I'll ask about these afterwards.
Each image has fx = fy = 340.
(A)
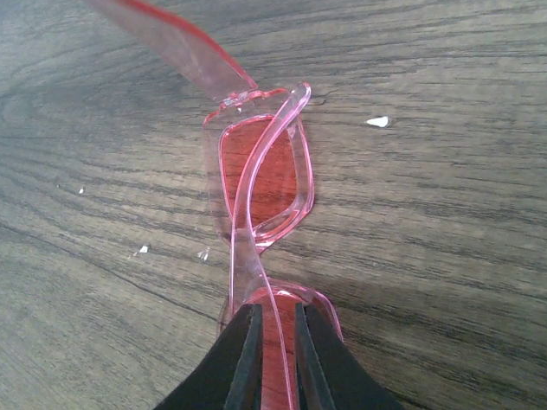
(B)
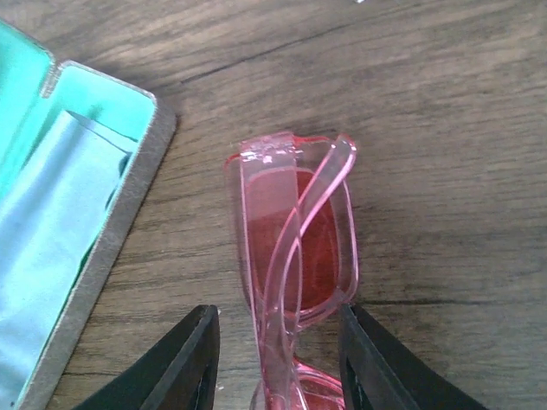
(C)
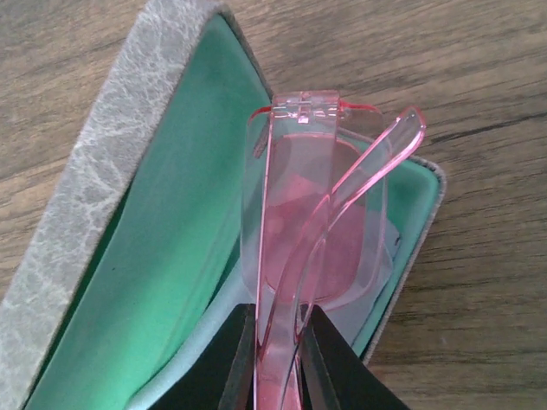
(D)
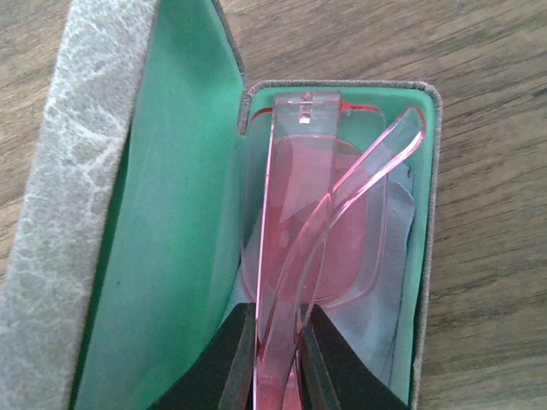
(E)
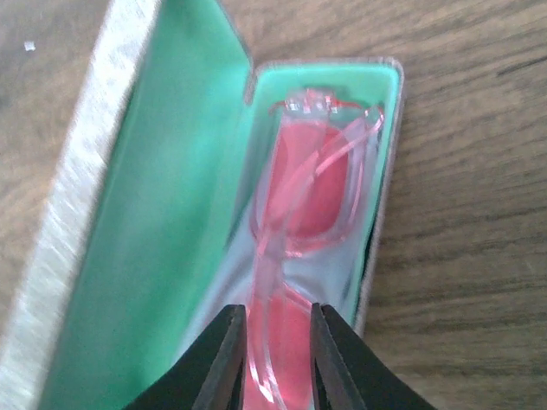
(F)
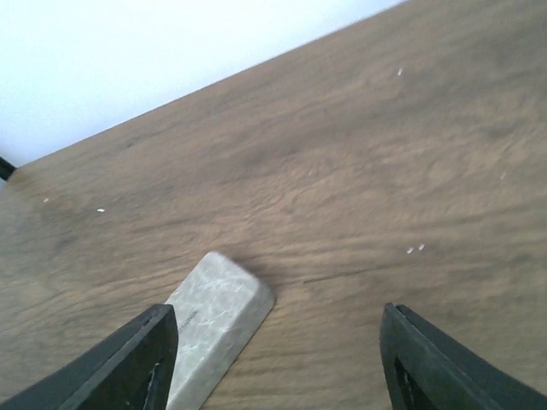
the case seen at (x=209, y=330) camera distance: 23.4cm
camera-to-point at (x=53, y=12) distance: 51.8cm
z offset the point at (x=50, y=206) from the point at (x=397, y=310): 46.7cm
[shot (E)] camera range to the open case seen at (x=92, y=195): 8.2cm
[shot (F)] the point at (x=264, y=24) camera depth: 53.5cm
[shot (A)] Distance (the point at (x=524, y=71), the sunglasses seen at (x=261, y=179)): 10.5cm
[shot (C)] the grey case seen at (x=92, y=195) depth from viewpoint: 6.8cm
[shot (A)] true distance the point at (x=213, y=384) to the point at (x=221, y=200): 9.9cm
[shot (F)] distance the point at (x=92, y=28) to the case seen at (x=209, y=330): 54.0cm
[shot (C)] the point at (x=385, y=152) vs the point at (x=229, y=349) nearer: the point at (x=229, y=349)
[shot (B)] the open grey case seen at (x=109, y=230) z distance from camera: 13.8cm
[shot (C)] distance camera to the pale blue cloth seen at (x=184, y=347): 13.1cm
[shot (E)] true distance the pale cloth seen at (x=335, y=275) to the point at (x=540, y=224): 7.1cm
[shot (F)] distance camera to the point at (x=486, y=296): 20.4cm
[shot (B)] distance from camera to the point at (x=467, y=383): 10.1cm
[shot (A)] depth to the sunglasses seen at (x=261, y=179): 14.5cm
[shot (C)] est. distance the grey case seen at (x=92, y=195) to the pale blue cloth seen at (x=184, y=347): 8.5cm
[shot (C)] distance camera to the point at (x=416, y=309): 12.0cm
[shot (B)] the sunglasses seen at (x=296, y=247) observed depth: 11.7cm
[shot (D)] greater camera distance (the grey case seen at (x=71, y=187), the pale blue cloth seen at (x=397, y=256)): the pale blue cloth
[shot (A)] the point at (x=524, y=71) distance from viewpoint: 11.9cm
